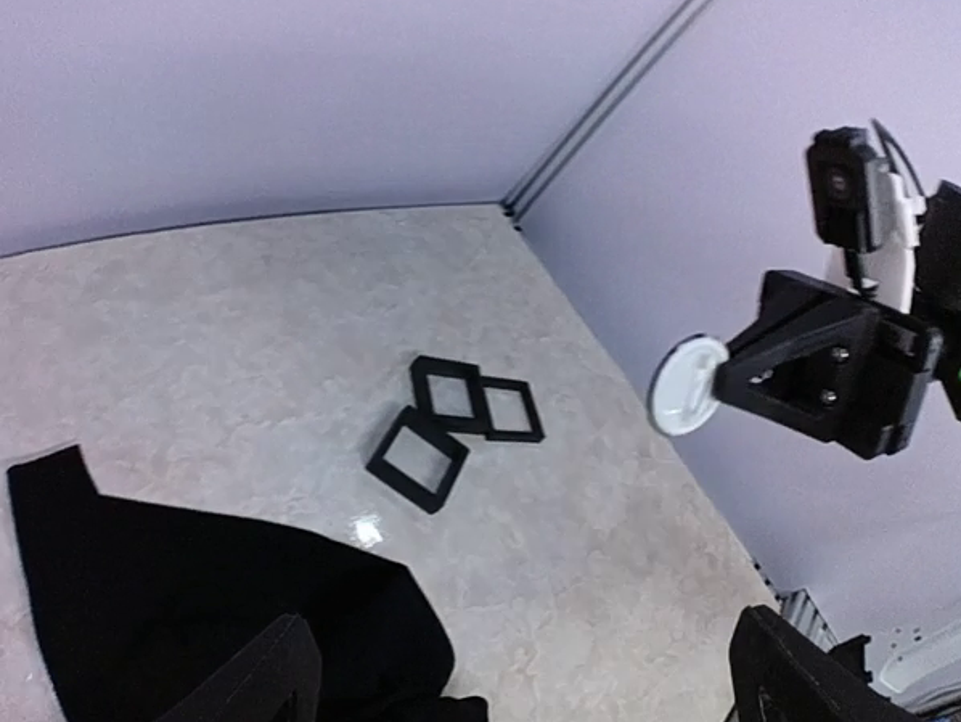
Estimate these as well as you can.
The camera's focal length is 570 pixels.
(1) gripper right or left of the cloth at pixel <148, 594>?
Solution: right
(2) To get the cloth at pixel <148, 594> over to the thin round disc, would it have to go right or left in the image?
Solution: right
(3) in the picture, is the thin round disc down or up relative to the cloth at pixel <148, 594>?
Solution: up
